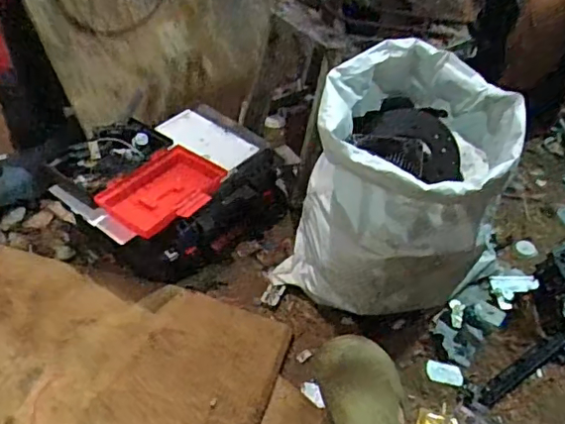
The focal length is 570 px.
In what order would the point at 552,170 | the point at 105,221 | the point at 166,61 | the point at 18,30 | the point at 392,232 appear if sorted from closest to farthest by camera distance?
the point at 392,232
the point at 105,221
the point at 18,30
the point at 166,61
the point at 552,170

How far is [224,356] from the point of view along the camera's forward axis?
35.12 inches

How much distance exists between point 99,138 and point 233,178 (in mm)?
258

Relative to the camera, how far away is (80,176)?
3.320ft

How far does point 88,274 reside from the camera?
107.6cm

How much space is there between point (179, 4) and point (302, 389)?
0.861 meters

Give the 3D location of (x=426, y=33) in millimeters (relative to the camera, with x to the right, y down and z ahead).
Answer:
(271, -336, 1072)

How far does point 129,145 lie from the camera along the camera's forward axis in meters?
1.062

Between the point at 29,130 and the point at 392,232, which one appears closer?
the point at 392,232

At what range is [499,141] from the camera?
852mm

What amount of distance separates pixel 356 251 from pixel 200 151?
0.385 m

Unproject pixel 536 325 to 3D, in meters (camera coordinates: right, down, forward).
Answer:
(0.451, 0.202, 1.014)

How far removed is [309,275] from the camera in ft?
3.398

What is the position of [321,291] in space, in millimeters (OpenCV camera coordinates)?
(70, 143, 1026)

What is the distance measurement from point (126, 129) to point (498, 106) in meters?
0.656

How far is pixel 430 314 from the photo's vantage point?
3.361ft

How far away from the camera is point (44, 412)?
2.761 ft

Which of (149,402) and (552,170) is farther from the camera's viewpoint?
(552,170)

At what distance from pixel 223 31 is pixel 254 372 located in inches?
32.82

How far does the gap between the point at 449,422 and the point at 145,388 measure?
18.35 inches

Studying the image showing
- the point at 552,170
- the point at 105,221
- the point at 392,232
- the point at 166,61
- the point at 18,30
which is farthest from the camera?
the point at 552,170

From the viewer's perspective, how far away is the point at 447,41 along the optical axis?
106.9cm
